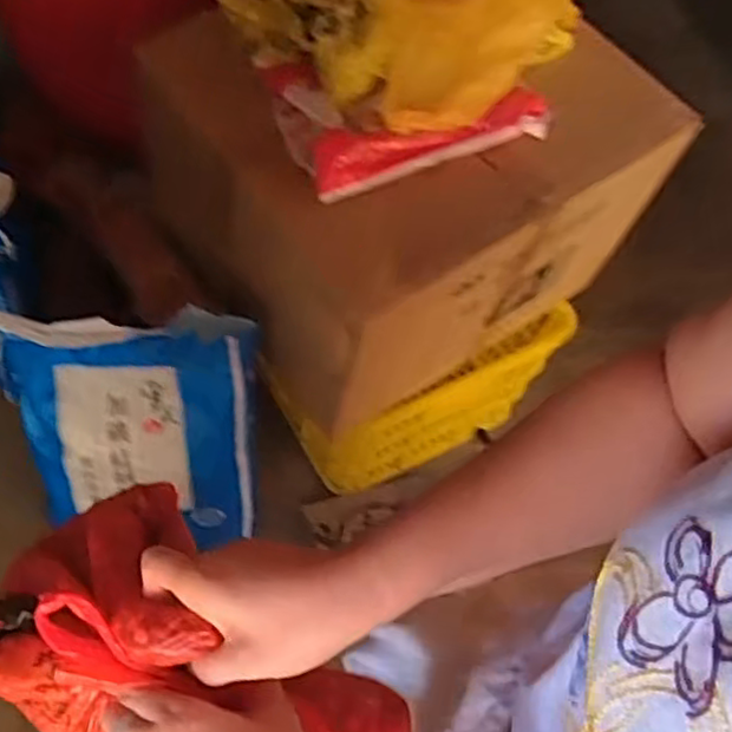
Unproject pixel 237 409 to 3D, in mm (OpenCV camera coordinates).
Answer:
(-195, 68, 1141)

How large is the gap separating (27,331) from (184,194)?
0.38 meters

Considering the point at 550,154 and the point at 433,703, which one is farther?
the point at 550,154

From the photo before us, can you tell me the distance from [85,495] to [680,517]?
40.88 inches

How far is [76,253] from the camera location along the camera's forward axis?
4.072 feet

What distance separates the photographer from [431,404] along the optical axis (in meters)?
1.35

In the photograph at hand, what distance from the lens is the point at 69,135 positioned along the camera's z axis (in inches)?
63.60

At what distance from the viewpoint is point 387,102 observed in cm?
104.9

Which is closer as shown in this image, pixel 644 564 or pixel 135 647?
pixel 644 564

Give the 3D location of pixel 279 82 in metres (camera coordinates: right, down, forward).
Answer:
(-0.129, -0.366, 1.098)

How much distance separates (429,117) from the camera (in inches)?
40.28

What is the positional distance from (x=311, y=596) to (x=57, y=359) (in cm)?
84.0

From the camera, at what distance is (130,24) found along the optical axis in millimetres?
1278

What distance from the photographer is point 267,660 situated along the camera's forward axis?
0.37 meters

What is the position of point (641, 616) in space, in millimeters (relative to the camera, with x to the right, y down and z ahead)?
(97, 95, 307)

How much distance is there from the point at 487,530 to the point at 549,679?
3.44 inches

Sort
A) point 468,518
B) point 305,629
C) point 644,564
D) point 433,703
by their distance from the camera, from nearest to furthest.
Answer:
point 644,564 < point 305,629 < point 468,518 < point 433,703

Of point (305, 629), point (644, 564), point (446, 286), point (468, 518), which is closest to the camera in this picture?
point (644, 564)

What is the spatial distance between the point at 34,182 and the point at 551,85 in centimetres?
108.4

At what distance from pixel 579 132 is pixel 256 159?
15.65 inches

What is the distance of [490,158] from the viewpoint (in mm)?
1053

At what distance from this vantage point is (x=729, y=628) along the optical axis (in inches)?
10.86
